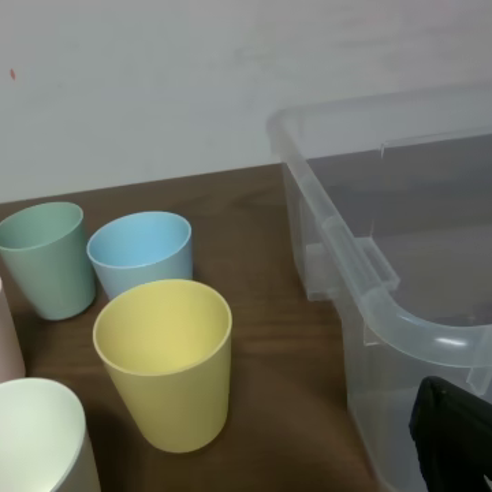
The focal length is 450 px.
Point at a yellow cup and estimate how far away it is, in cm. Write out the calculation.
Position in the image: (163, 327)
Opposite edges: (162, 280), (162, 448)
Apparent size = 448 - 280 = 168 px
Real size ≈ 10.0 cm
Distance from the camera = focal length * real size / apparent size = 450 * 10.0 / 168 = 26.8 cm
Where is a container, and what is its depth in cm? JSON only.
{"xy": [457, 182], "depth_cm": 39.4}
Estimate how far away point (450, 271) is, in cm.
36.5
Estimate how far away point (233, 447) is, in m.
0.265
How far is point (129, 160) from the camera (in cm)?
58.8
